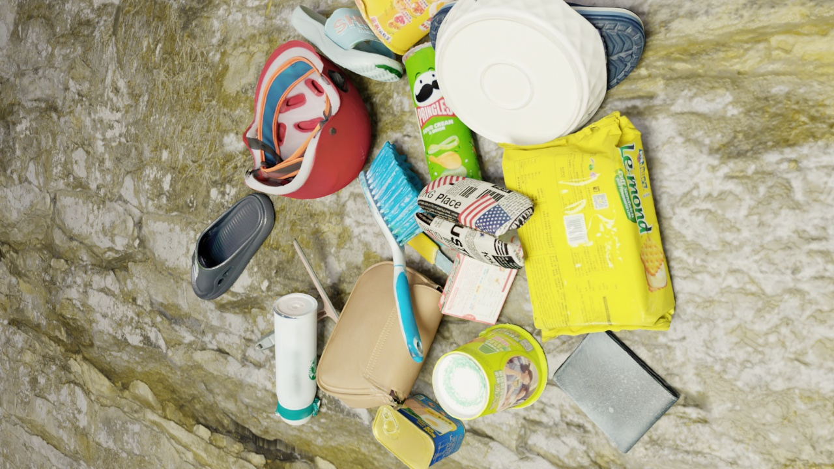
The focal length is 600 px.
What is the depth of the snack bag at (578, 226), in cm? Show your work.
Edges: (614, 111), (660, 330)
Physical size parallel to the image plane ≈ 25.1 cm
Size in pixels = √((660 - 614)² + (330 - 111)²) = 224 px
Depth = focal length × physical size / size in pixels = 600 × 25.1 / 224 = 67.2 cm
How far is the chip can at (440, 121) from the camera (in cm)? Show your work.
Edges: (423, 43), (456, 176)
Physical size parallel to the image plane ≈ 18.2 cm
Size in pixels = √((456 - 423)² + (176 - 43)²) = 137 px
Depth = focal length × physical size / size in pixels = 600 × 18.2 / 137 = 79.7 cm
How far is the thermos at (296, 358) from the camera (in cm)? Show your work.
Edges: (295, 293), (298, 425)
Physical size parallel to the image plane ≈ 21.2 cm
Size in pixels = √((298 - 295)² + (425 - 293)²) = 132 px
Depth = focal length × physical size / size in pixels = 600 × 21.2 / 132 = 96.4 cm
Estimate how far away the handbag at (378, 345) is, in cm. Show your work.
Edges: (415, 270), (349, 406)
Physical size parallel to the image plane ≈ 20.8 cm
Size in pixels = √((415 - 349)² + (406 - 270)²) = 151 px
Depth = focal length × physical size / size in pixels = 600 × 20.8 / 151 = 82.6 cm
